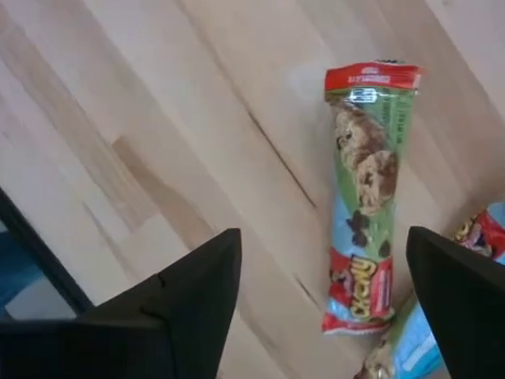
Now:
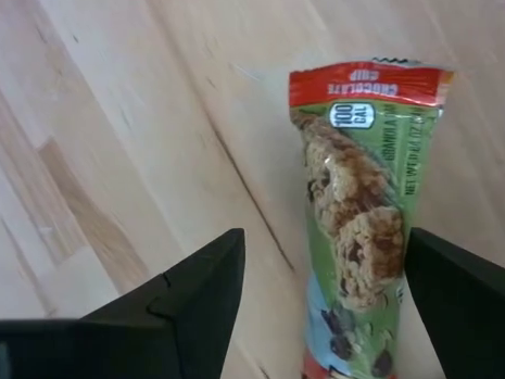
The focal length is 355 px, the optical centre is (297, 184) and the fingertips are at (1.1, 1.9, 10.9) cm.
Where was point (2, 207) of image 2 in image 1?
[82, 193]
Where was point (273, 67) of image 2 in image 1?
[291, 69]
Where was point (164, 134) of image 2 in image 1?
[214, 123]
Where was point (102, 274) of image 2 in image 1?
[172, 234]
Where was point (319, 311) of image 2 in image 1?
[344, 220]
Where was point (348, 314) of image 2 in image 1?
[364, 217]
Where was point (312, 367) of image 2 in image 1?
[338, 260]
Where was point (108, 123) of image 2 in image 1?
[168, 120]
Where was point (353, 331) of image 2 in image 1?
[367, 228]
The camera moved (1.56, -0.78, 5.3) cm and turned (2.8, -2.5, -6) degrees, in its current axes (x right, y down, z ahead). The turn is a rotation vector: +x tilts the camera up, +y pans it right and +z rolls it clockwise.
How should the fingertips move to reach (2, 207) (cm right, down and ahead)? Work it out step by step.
Match in image 1: (82, 193)
Lens distortion: small
With the camera's turn undone = (82, 193) rotated by (-2.8, 2.5, 6) degrees = (102, 189)
Shift in x = 102 - 2 = 100 px
Pixels from centre = 102 - 297 = -195 px
Depth = (focal length * move right - pixels from centre * move ahead) / shift = (355 * 1.56 - (-195) * 5.3) / 100 = (553.8 - (-1033.5)) / 100 = 1587.3 / 100 = 15.9 cm
Right of the camera ≈ -13.4 cm
Down from the camera ≈ 1.1 cm
Offset = (right, down, depth) - fingertips = (-13.4, 1.1, 15.9) - (1.1, 1.9, 10.9) = (-14.5, -0.8, 5.0) cm
Between the fingers? no
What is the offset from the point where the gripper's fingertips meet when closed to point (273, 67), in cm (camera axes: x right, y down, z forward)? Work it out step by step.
Match in image 1: (291, 69)
Lens distortion: small
With the camera's turn undone = (291, 69) rotated by (-2.8, 2.5, 6) degrees = (317, 89)
Shift in x = 317 - 273 = 44 px
Pixels from centre = 317 - 297 = 20 px
Depth = (focal length * move right - pixels from centre * move ahead) / shift = (355 * 1.56 - 20 * 5.3) / 44 = (553.8 - 106) / 44 = 447.8 / 44 = 10.2 cm
Right of the camera = (x - centre x) * depth / focal length = (273 - 297) * 10.2 / 355 = -0.7 cm
Down from the camera = (y - centre y) * depth / focal length = (67 - 184) * 10.2 / 355 = -3.4 cm
Offset = (right, down, depth) - fingertips = (-0.7, -3.4, 10.2) - (1.1, 1.9, 10.9) = (-1.8, -5.3, -0.7) cm
Between the fingers? no
